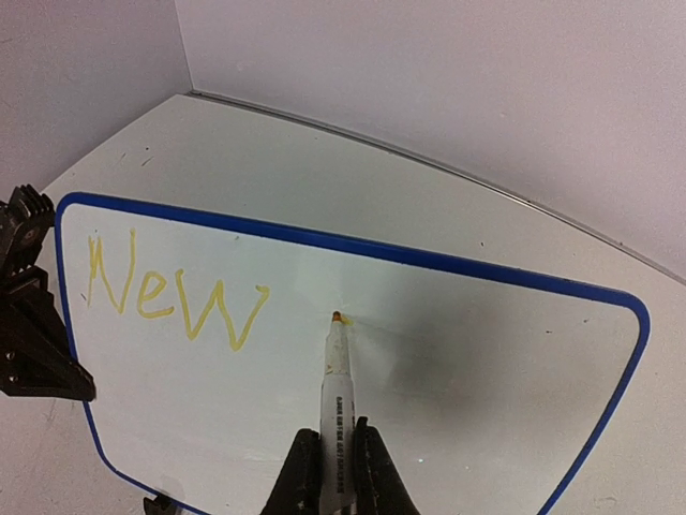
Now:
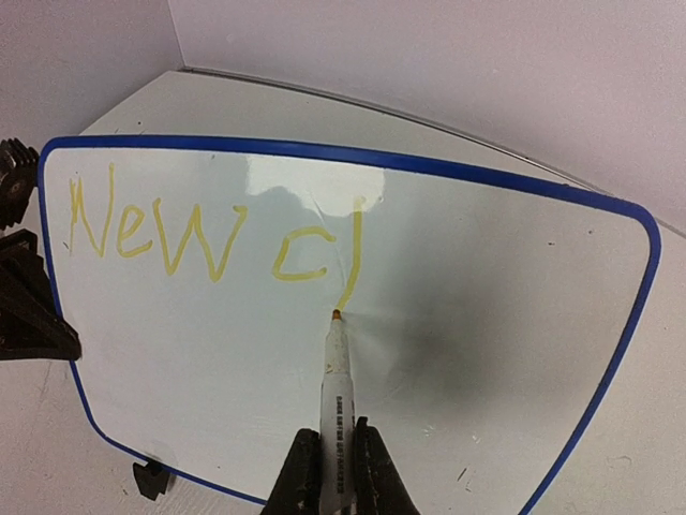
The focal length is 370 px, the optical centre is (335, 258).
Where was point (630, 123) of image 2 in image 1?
[632, 171]
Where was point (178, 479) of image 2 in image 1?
[185, 511]
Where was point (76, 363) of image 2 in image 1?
[90, 404]
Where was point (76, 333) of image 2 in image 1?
[91, 376]
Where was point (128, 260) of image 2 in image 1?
[148, 320]
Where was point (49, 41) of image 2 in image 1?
[60, 60]
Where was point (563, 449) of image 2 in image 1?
[548, 500]
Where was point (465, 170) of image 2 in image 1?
[476, 266]
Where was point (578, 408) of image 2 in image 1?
[563, 466]
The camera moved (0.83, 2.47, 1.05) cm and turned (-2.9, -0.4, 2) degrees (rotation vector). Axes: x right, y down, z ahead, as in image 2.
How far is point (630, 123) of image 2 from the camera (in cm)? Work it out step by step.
In image 1: (632, 171)
Lens distortion: too large to triangulate
Depth by eye ≈ 32.4 cm
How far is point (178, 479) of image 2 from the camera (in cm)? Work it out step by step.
In image 1: (185, 511)
Lens distortion: too large to triangulate
Depth by eye ≈ 22.4 cm
